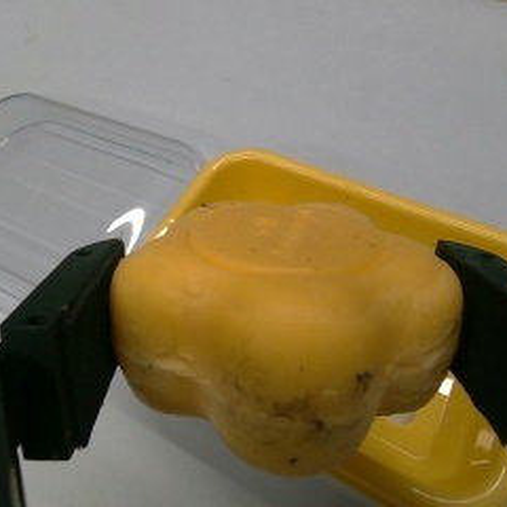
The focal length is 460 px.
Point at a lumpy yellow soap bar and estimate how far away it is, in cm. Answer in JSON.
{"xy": [286, 311], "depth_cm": 6.6}
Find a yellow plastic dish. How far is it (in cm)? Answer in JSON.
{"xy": [434, 459], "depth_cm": 14.1}
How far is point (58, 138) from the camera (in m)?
0.25
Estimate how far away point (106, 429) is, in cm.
16.5
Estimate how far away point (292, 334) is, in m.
0.07
